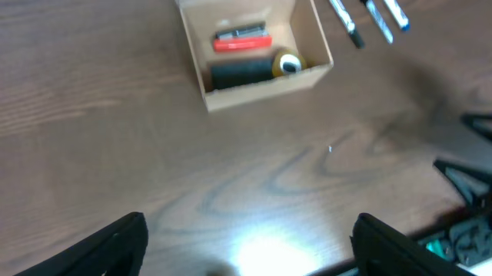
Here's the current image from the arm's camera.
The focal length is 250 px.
Please report the distance between the lens and the yellow tape roll. In inches, please. Round it. Answer in JSON. Answer: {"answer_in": 16}
Tell me the sideways offset of the box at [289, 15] relative to the end effector. In inches, please. Round it. Answer in JSON. Count right as positive. Answer: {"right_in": 3}
How far is the box in front of your fingers, counting only the direction they point, in inches? Round it. Answer in JSON. Answer: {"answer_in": 17}
What's the left-right separation from the fingertips to the yellow tape roll, in inches? Round it. Answer in JSON. Use signs: + is right. Answer: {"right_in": 3}
